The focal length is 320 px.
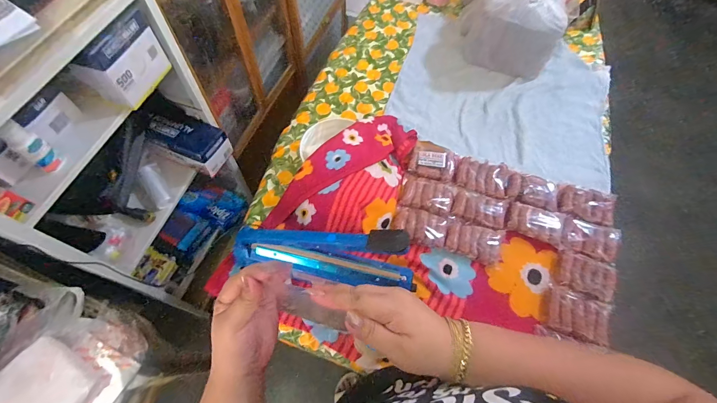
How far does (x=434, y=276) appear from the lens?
2.460ft

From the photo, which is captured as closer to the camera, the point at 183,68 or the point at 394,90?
the point at 183,68

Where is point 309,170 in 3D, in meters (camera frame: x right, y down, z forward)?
(-0.119, -0.076, 0.775)

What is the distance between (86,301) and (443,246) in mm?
842

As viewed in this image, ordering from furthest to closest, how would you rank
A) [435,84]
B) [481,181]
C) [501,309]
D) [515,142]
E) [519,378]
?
[435,84] > [515,142] > [481,181] > [501,309] > [519,378]

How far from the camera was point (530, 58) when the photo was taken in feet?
3.331

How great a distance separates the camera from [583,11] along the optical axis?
1193 mm

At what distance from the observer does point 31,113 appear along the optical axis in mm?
562

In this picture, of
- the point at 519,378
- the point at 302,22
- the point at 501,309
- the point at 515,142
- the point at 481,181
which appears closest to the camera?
the point at 519,378

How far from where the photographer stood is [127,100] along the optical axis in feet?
2.170

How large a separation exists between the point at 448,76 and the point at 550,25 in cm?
30.8

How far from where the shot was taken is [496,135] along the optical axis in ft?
3.197

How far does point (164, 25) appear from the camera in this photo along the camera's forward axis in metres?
0.696

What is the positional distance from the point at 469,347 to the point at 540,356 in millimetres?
77

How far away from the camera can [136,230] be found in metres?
0.883

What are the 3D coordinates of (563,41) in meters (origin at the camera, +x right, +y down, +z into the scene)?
(0.749, -0.586, 1.177)

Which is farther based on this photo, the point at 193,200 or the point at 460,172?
the point at 193,200

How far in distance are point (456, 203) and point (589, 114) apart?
0.569 metres

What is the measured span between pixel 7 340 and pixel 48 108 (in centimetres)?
48.1

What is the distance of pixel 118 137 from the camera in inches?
31.73

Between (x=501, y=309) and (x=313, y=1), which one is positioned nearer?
(x=501, y=309)

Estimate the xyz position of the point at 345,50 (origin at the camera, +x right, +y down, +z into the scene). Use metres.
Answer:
(-0.046, -0.521, 1.115)

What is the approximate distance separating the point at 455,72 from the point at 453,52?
0.082 meters
